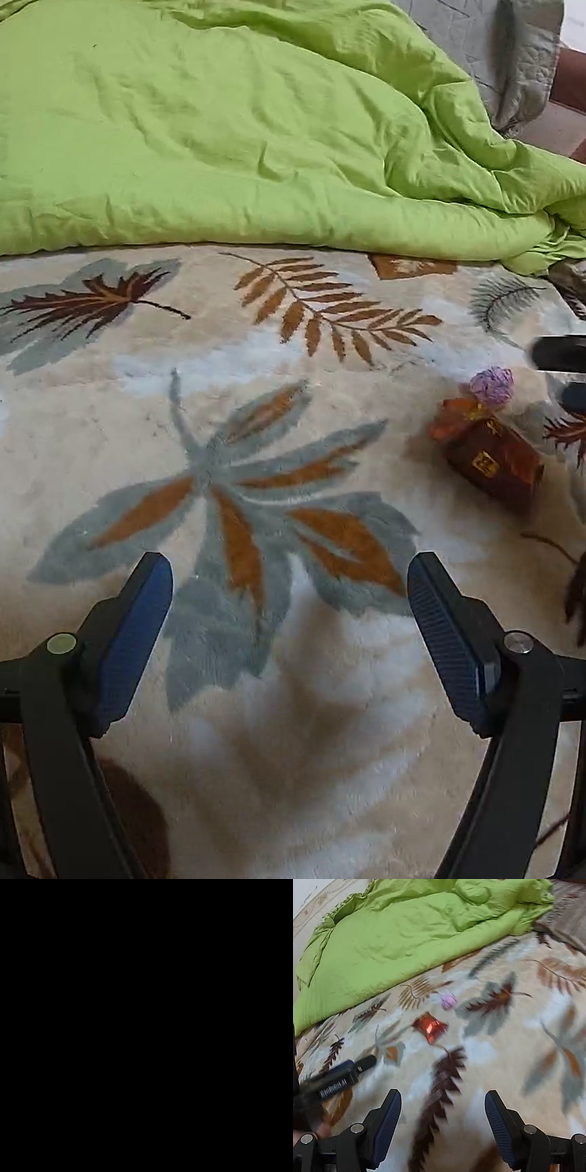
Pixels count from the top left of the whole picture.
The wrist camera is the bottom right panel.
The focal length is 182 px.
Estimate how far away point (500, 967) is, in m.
0.383
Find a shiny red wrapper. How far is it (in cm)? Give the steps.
Position in the image: (431, 1027)
Edges: (422, 1034), (437, 1019)
Size in pixels = √((437 − 422)² + (1034 − 1019)²) = 21 px
Real size ≈ 3.9 cm
Depth = focal length × real size ÷ size in pixels = 182 × 3.9 ÷ 21 = 33.8 cm
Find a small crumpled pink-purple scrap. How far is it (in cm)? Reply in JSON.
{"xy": [449, 1000], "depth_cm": 38.4}
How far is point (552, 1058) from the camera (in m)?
0.212
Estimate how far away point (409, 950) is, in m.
0.530
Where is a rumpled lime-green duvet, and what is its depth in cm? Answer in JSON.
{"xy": [401, 931], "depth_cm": 53.8}
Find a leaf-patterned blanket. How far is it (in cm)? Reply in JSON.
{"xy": [519, 1048], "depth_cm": 24.4}
